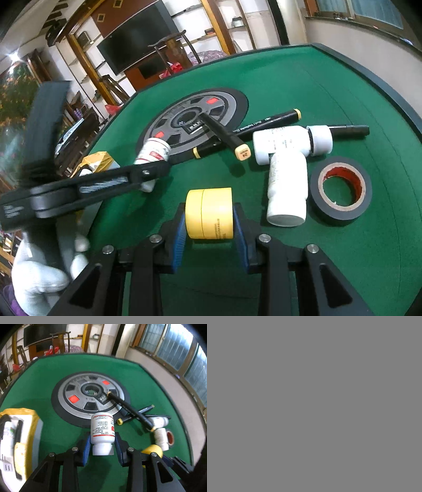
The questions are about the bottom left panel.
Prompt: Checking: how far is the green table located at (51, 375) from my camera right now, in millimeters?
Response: 242 mm

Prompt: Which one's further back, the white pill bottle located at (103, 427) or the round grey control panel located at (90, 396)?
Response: the round grey control panel

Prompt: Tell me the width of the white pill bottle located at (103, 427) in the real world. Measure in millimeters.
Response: 37 mm

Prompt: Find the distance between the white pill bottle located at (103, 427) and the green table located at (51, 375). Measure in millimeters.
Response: 289 mm

